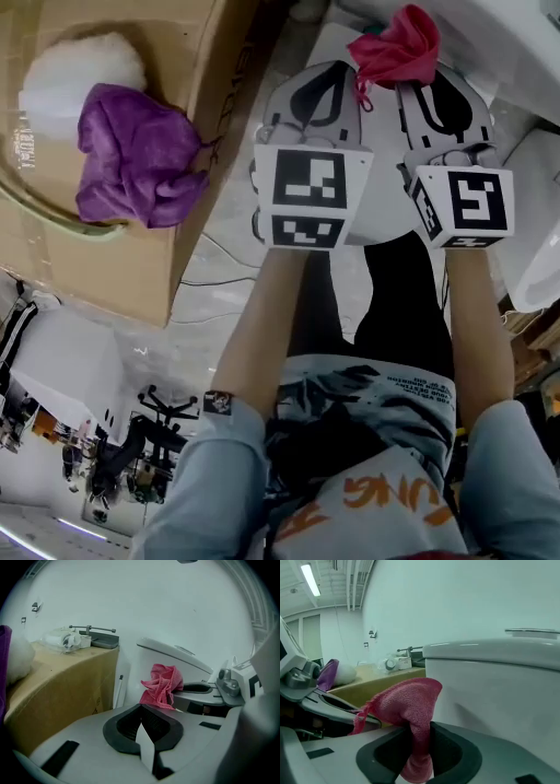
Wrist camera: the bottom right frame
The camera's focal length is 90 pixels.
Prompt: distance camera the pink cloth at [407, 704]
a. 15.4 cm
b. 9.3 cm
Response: b

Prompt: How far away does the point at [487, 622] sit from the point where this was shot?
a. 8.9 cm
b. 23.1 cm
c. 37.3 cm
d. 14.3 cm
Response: b

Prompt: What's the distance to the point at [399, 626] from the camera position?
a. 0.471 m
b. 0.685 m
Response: b

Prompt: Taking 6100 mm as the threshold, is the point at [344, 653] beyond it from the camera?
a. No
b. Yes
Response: a

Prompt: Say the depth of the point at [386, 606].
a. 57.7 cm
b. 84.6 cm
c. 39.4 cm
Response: b

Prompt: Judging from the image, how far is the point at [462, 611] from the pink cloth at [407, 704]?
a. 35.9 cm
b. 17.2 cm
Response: a

